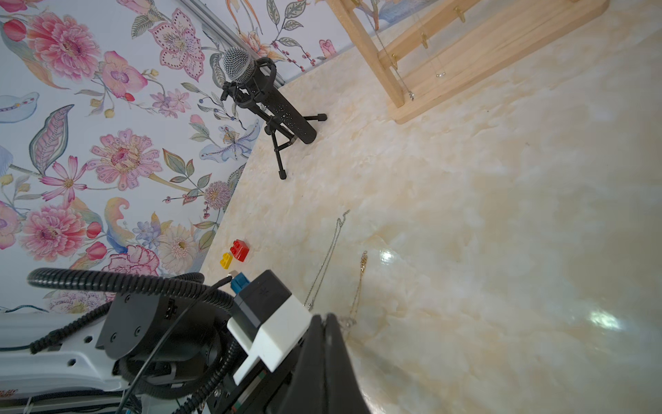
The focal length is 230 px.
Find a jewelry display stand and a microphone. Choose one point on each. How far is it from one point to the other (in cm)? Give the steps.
Jewelry display stand: pixel (532, 22), depth ≈ 27.7 cm
Microphone: pixel (242, 68), depth ≈ 37.9 cm
Offset across the image ≈ 38.4 cm
Depth offset = 37.9 − 27.7 = 10.2 cm
Distance = √(offset across the image² + depth offset²) = √(38.4² + 10.2²) = 39.7 cm
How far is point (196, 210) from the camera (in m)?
0.747
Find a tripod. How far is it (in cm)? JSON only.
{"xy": [286, 118], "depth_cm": 48.3}
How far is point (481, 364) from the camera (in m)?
0.206
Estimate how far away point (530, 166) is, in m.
0.236
